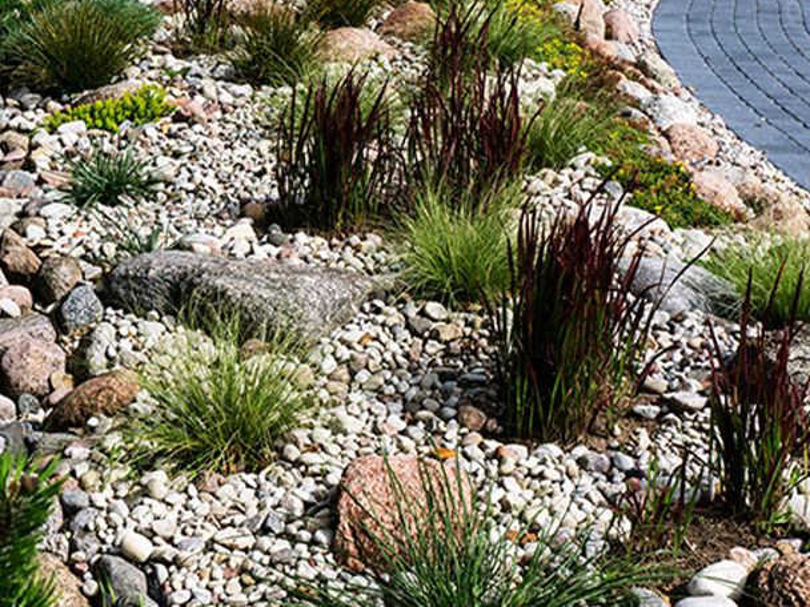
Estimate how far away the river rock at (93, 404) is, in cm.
322.5
